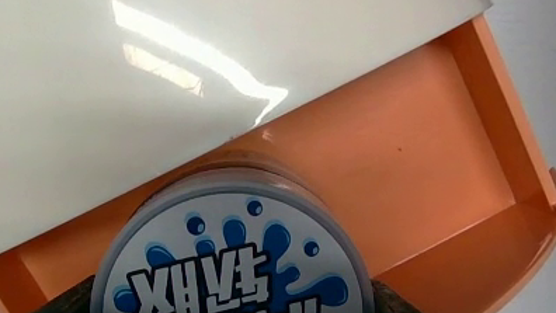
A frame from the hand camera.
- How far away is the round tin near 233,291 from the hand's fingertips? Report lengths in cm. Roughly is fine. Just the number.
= 3
